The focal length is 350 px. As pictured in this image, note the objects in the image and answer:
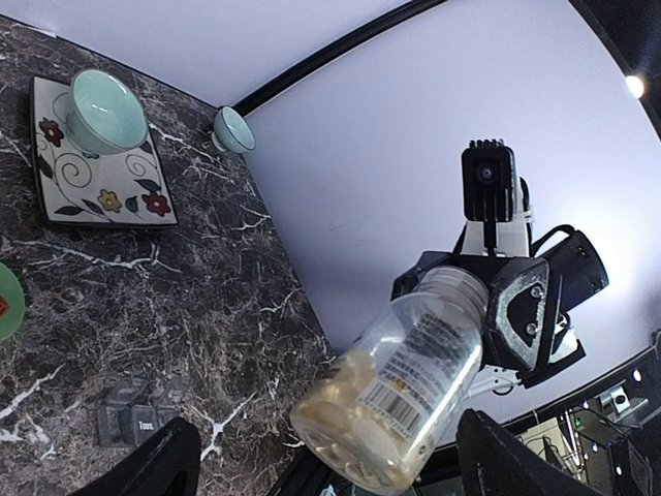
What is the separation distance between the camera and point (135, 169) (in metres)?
0.429

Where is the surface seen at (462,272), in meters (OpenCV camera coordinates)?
(0.063, 0.010, 0.149)

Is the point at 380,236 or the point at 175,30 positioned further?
the point at 380,236

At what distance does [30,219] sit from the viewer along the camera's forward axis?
0.867 ft

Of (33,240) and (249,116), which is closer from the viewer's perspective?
(33,240)

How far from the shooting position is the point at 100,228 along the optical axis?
34.9cm

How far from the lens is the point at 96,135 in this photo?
30.6cm

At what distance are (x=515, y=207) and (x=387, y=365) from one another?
15.5 cm

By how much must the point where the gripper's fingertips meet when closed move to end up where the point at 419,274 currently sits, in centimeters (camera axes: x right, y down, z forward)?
(4.7, -4.1, 8.1)

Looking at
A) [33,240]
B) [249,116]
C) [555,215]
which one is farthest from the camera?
[249,116]

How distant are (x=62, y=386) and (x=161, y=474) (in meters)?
0.253

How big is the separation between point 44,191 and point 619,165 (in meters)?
1.014

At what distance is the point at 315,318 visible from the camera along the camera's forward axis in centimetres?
75.4

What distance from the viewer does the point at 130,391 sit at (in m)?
0.294

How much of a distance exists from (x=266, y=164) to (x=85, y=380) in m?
0.714

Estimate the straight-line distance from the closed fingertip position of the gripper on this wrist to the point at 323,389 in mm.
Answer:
19

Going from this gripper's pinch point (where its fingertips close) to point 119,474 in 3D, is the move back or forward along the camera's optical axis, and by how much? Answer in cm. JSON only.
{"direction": "back", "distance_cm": 3.5}

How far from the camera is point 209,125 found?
713mm

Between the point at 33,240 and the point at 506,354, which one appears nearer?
the point at 506,354

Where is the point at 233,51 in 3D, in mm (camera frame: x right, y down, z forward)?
(-188, -425, 664)

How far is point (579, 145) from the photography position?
0.627 m

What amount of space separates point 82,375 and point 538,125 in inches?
35.47

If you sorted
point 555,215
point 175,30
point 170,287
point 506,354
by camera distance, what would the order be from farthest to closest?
point 555,215
point 175,30
point 170,287
point 506,354

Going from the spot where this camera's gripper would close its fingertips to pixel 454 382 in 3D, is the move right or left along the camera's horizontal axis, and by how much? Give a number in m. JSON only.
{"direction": "right", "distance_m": 0.046}

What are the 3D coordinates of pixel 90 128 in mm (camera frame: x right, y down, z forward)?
(-239, -125, 298)

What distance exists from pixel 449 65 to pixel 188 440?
87.3 centimetres

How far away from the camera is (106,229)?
0.357 meters
